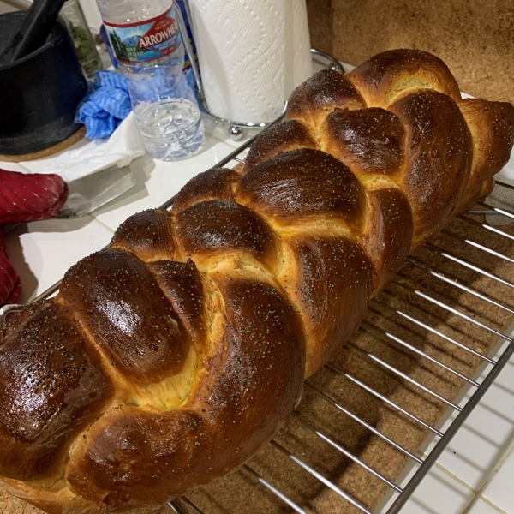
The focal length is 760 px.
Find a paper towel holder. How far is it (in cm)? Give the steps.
Position in the image: (231, 123)
Opposite edges: (195, 77), (343, 72)
Size in pixels = sqrt((343 - 195)^2 + (77 - 72)^2) = 148 px
Actual size: about 14.4 cm
Depth = focal length * actual size / size in pixels = 760 * 14.4 / 148 = 73.9 cm
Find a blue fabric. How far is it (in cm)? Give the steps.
Position in the image: (104, 104)
Opposite edges: (91, 138), (117, 73)
Size in pixels = sqrt((117 - 91)^2 + (138 - 73)^2) = 70 px
Actual size: about 6.9 cm
Depth = focal length * actual size / size in pixels = 760 * 6.9 / 70 = 74.9 cm
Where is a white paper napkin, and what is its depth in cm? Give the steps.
Position in the image: (93, 154)
Opposite edges: (30, 172), (140, 139)
Size in pixels = sqrt((140 - 30)^2 + (172 - 139)^2) = 115 px
Actual size: about 10.6 cm
Depth = focal length * actual size / size in pixels = 760 * 10.6 / 115 = 70.1 cm
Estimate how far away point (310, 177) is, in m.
0.524
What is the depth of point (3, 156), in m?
0.761
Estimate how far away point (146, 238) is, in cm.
51.3
